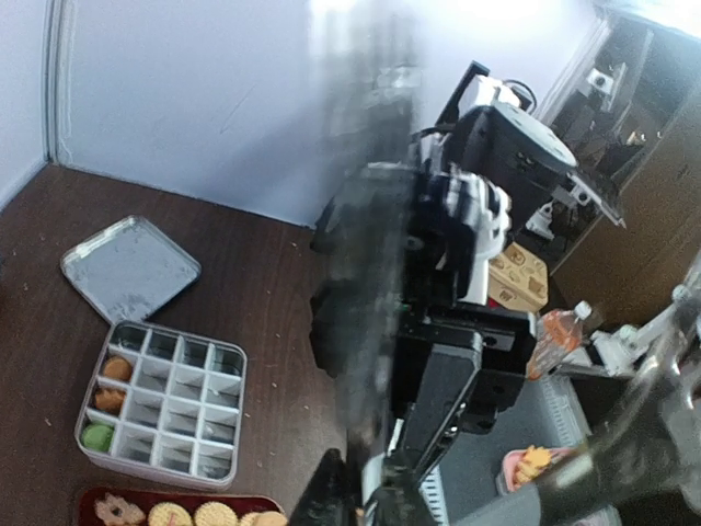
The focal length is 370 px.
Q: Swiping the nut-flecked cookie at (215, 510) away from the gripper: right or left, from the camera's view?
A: left
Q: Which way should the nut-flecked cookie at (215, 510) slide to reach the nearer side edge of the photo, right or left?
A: left
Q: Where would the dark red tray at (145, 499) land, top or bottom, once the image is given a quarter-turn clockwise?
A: top
